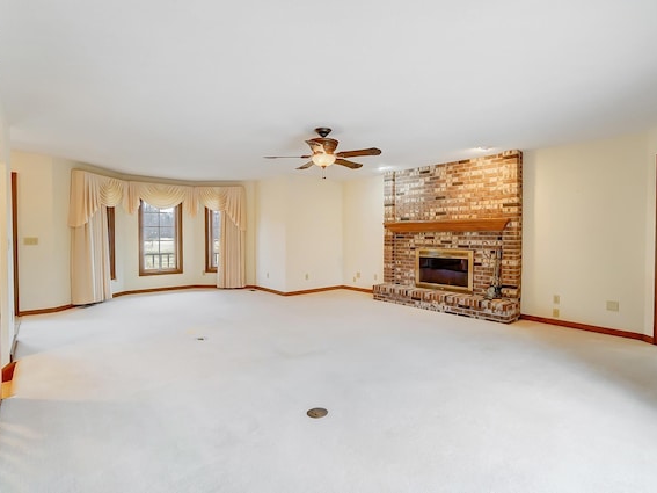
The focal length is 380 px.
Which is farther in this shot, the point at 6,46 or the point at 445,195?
the point at 445,195

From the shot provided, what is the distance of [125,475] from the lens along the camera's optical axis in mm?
1928

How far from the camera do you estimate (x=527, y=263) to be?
16.7 ft

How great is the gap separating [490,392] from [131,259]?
703 cm

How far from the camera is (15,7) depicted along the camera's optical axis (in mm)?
1963

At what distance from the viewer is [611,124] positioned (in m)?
3.77

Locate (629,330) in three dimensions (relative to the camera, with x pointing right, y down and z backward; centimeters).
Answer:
(348, 97, -421)

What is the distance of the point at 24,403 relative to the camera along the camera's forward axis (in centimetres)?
276

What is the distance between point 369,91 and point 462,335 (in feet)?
9.56

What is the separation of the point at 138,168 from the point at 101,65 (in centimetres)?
437

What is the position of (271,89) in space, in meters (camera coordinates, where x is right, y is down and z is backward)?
(-0.44, -1.23, -2.98)

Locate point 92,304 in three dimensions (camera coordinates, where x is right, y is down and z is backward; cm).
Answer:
(-383, 94, -628)

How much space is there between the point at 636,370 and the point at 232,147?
4.94m

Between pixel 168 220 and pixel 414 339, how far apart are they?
20.0 ft

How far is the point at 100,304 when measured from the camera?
249 inches

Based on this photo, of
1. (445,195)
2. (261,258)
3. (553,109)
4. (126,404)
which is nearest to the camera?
(126,404)

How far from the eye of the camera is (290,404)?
266 cm

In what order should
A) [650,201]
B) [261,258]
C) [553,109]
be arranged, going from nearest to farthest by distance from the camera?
[553,109]
[650,201]
[261,258]

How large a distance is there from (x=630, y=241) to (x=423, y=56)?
11.8ft

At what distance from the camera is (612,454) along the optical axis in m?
1.98

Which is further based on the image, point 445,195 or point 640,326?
point 445,195

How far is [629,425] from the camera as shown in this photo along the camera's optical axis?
227 cm
